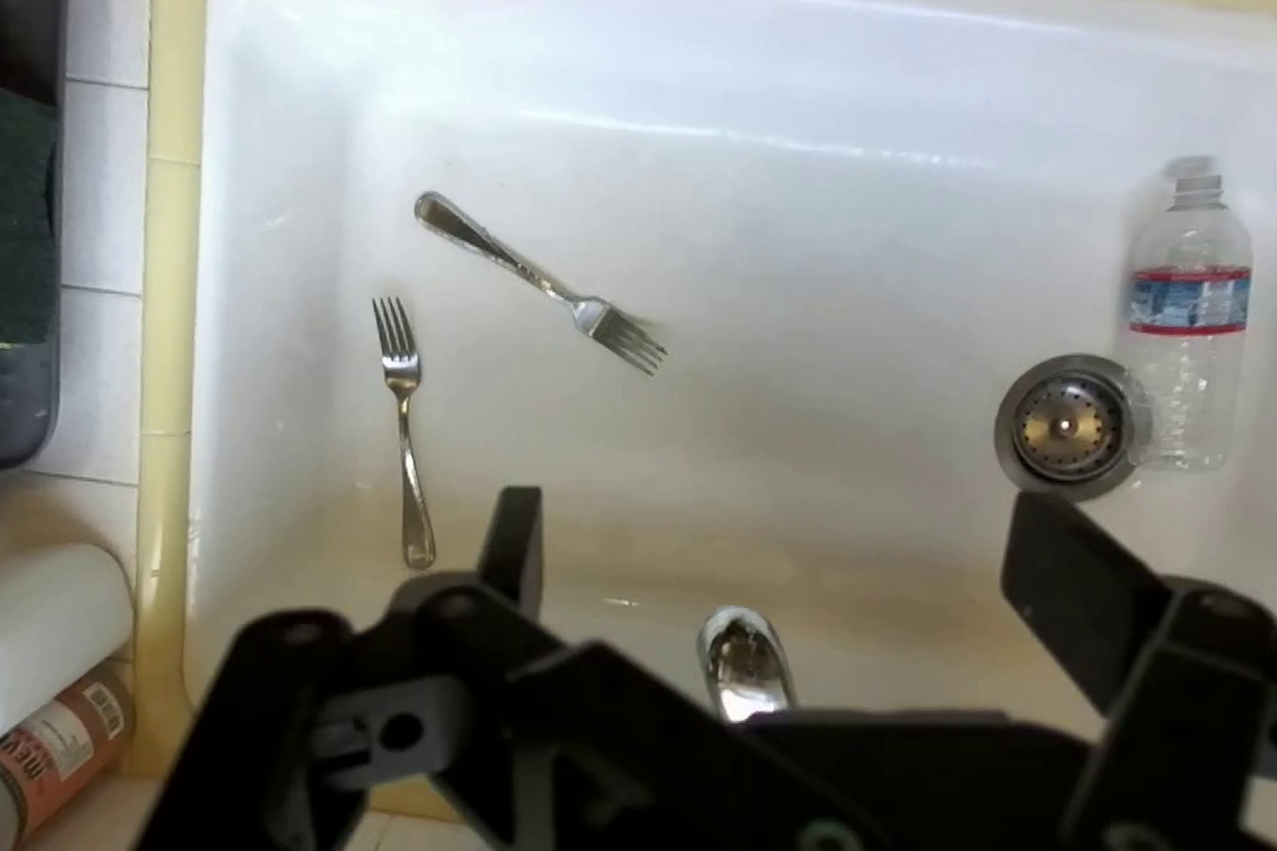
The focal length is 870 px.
Operator: Work out which of the plastic bottle at [1191, 255] and the handle at [417, 541] is closer to the camera. Reply in plain English.
Robot: The plastic bottle is closer.
Operator: Length of the plastic bottle at [1191, 255] (longest side), in millimeters? Reply in plain English.
Robot: It comes to about 213 millimetres.
